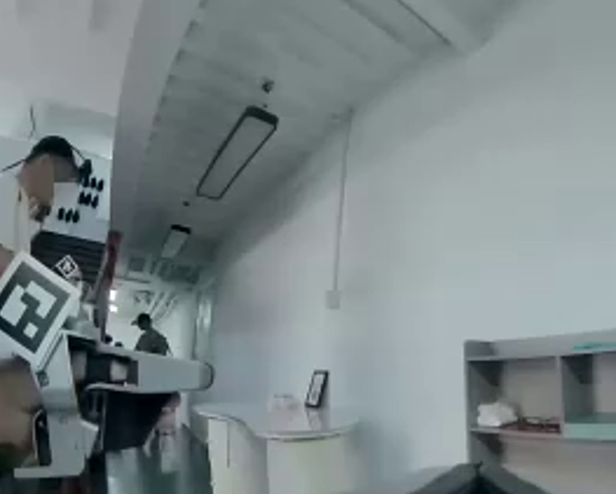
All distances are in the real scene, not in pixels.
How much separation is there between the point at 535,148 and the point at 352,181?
1.216m

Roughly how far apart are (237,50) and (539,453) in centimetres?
228.7

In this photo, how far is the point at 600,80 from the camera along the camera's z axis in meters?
0.865

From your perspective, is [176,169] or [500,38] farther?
[176,169]

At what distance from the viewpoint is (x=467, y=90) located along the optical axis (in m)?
1.474

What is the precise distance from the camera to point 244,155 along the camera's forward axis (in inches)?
106.79

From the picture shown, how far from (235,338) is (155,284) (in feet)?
6.983

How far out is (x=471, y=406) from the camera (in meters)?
0.876

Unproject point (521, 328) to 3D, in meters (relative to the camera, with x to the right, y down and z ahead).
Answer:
(0.626, 0.247, 0.912)

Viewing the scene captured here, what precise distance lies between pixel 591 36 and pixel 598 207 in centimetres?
74.2

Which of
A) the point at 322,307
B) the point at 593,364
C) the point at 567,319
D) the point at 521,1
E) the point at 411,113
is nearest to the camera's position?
the point at 593,364

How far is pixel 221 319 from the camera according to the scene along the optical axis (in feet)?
13.140

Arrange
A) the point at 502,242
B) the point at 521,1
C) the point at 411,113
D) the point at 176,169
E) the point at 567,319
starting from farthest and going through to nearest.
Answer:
the point at 176,169
the point at 411,113
the point at 521,1
the point at 502,242
the point at 567,319

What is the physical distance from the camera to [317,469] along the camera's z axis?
3.806 feet

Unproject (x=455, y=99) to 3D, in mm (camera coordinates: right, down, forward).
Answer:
(630, -717, 1525)

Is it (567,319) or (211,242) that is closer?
(567,319)

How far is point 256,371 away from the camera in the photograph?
9.126 feet

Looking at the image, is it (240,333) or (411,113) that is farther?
(240,333)

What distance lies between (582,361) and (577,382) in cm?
7.4

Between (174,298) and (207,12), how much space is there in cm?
412.9

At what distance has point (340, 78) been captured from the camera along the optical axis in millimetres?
2029

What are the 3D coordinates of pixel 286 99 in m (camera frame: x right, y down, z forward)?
(-0.167, -0.891, 2.248)

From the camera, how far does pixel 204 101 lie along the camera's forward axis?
7.703 ft
